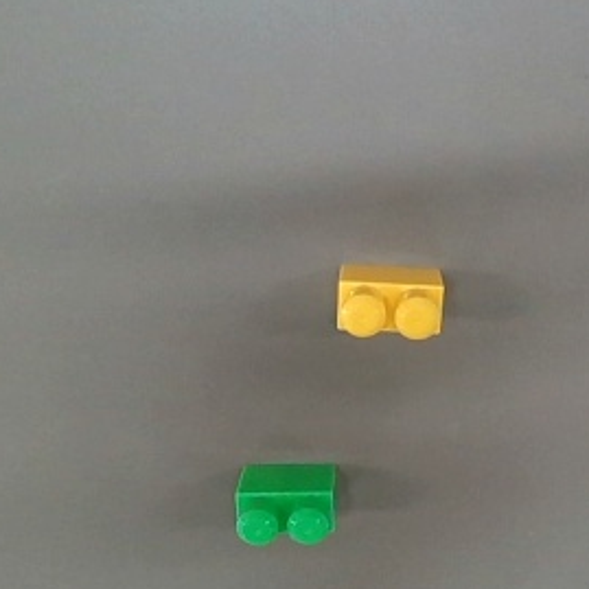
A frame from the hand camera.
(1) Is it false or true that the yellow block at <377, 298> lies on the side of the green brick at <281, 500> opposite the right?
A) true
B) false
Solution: B)
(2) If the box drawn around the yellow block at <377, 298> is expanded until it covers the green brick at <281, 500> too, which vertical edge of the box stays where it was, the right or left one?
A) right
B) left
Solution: A)
